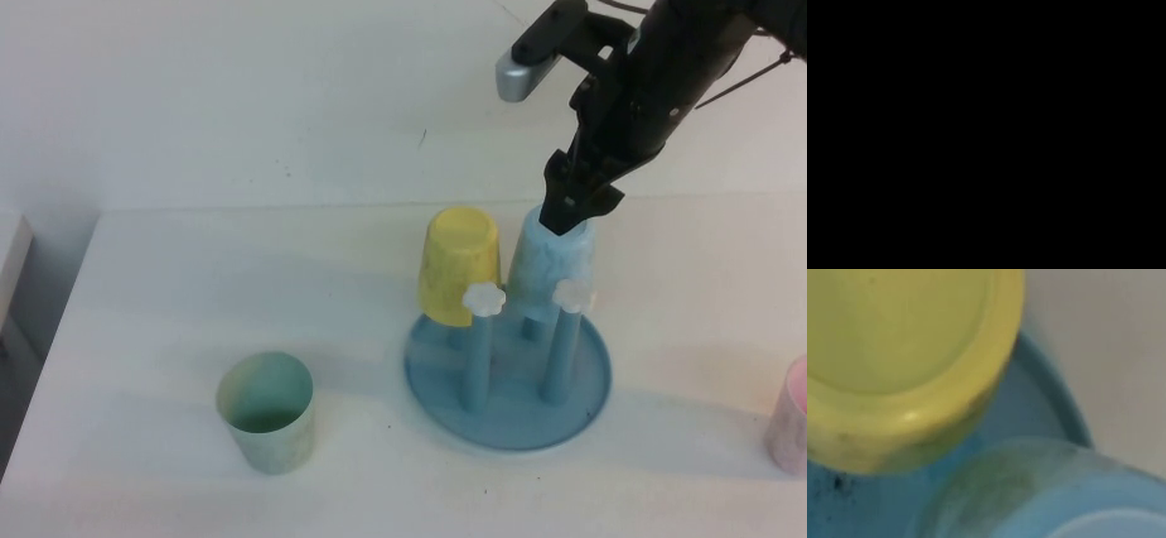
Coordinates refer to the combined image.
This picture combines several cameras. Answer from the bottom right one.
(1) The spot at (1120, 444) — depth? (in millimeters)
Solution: 300
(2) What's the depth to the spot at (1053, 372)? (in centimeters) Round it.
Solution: 30
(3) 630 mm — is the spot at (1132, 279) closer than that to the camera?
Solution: Yes
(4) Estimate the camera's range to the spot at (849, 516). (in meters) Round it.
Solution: 0.28
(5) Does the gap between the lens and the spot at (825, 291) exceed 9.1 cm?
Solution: Yes
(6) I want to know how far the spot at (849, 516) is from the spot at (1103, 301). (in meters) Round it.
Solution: 0.12
